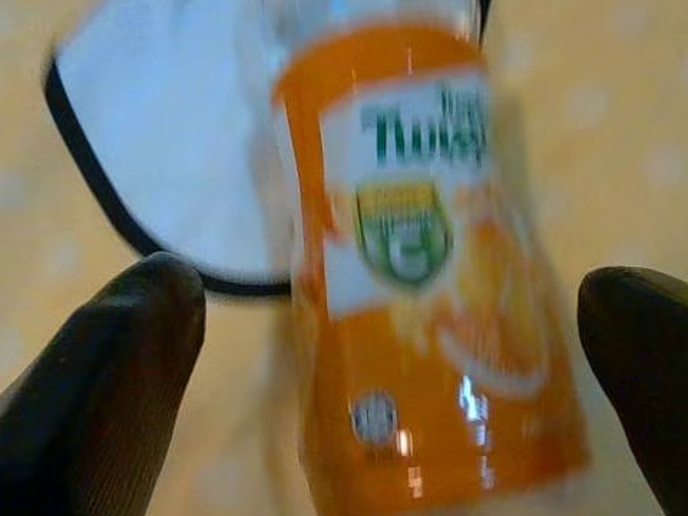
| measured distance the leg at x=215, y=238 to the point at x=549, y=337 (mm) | Not in view |
| distance from camera to the point at x=40, y=164 (mm) | 155 |
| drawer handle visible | No |
| the point at x=576, y=151 ↔ the point at x=126, y=472 distance (mm) | 118 |
